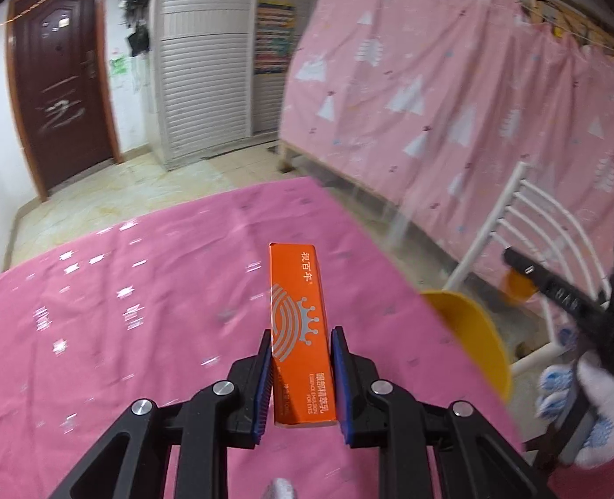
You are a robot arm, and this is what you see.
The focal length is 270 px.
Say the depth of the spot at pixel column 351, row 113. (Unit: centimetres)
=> ~130.3 cm
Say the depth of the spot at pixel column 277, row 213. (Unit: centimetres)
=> ~30.5 cm
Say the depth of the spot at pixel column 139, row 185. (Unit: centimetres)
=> ~168.1 cm
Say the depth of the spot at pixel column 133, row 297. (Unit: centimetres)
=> ~20.2 cm
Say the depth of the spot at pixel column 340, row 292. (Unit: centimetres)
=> ~23.5 cm
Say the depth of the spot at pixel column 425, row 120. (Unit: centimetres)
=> ~106.5 cm
